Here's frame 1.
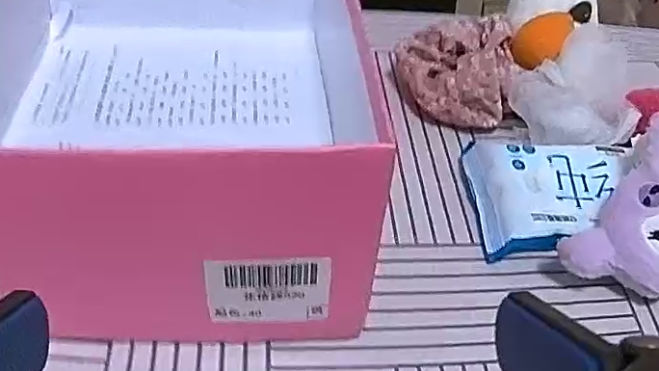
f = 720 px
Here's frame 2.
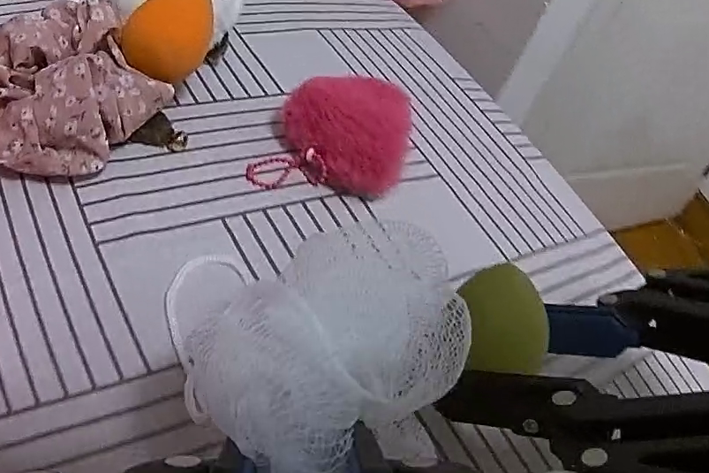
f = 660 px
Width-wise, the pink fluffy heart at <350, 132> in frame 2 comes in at 6.4cm.
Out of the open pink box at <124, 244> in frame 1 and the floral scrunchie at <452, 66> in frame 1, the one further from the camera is the floral scrunchie.
